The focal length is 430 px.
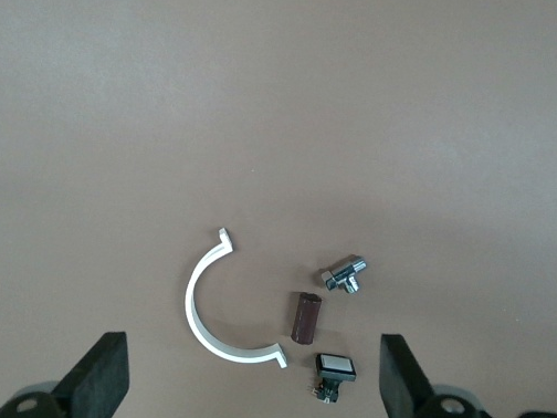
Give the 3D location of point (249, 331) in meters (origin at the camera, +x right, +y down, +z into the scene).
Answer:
(-0.039, 0.163, 0.579)

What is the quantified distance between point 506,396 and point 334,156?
0.435 meters

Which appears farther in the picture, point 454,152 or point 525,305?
point 525,305

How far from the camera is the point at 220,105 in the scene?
52.6 cm

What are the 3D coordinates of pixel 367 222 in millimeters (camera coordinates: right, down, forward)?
(117, 18, 564)

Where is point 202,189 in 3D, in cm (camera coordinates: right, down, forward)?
(-9.6, -2.5, 54.2)

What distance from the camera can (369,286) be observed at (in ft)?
1.901

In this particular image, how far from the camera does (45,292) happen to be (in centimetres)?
55.1

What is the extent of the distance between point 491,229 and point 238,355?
37.9 centimetres

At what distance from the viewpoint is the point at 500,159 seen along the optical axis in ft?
1.844

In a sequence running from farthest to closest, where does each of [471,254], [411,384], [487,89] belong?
[471,254]
[487,89]
[411,384]

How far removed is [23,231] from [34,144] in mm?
111

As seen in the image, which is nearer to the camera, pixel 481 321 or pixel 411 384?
pixel 411 384

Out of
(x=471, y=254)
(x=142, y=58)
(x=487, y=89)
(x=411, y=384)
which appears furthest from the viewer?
(x=471, y=254)

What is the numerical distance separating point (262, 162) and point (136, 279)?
222 millimetres

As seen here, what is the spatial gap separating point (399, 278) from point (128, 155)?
0.387 metres

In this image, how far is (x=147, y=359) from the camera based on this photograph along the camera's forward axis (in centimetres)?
57.6

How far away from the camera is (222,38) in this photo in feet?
1.679

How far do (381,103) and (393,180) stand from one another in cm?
10.1

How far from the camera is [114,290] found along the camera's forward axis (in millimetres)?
557

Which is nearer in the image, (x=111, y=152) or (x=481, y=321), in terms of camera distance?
(x=111, y=152)

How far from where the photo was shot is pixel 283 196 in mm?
551

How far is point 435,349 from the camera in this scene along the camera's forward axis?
0.603m
